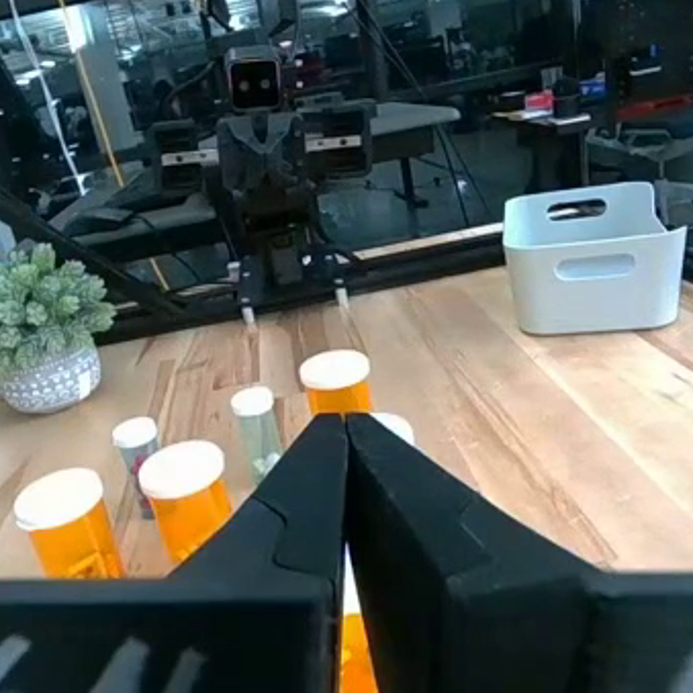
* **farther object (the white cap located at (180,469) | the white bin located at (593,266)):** The white bin.
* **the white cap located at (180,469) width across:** 1.8 inches.
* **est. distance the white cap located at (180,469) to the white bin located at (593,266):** 14.5 inches.
